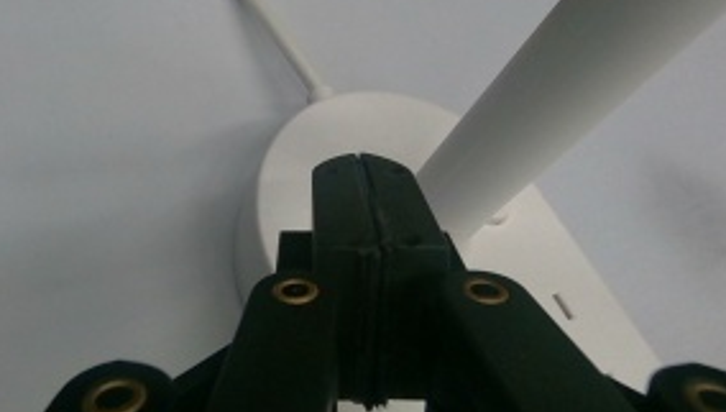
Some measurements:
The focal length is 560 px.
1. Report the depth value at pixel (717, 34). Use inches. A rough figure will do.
15in.
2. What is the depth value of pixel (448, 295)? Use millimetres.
73mm.
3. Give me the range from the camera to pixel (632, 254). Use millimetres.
240mm.
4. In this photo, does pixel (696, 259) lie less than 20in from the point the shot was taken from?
Yes.
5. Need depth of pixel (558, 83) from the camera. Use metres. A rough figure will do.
0.11m.
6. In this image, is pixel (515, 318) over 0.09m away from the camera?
No.
